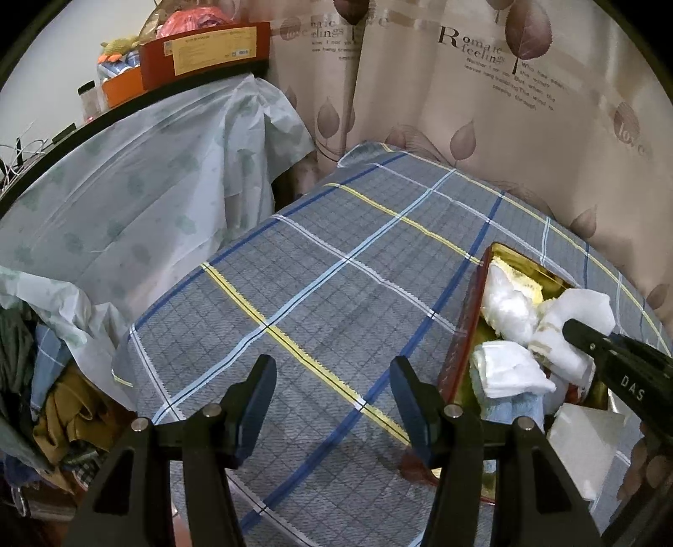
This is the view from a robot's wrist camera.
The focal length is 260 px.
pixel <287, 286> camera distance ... 243 millimetres
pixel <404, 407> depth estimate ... 92 millimetres
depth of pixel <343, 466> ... 148 millimetres
